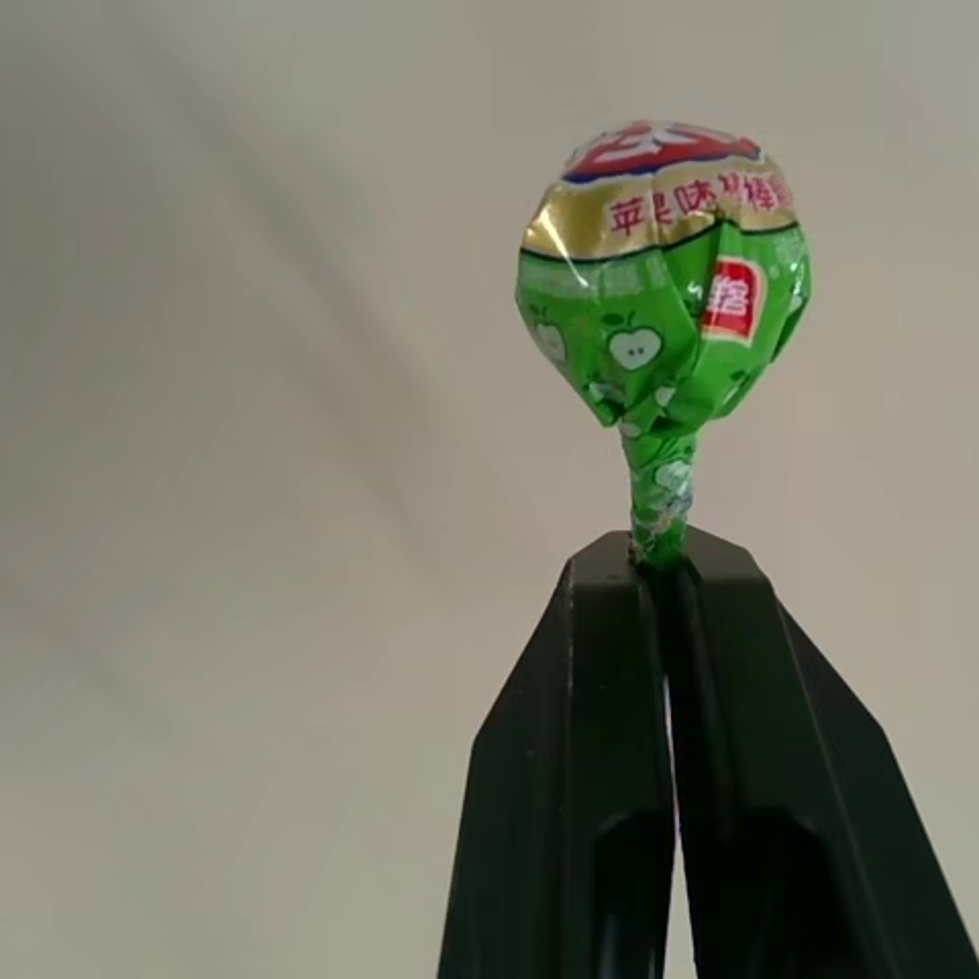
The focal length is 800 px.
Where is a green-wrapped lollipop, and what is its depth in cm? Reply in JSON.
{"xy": [663, 276], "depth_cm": 7.6}
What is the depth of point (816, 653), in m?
0.074
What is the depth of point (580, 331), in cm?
8.0
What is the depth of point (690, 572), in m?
0.084
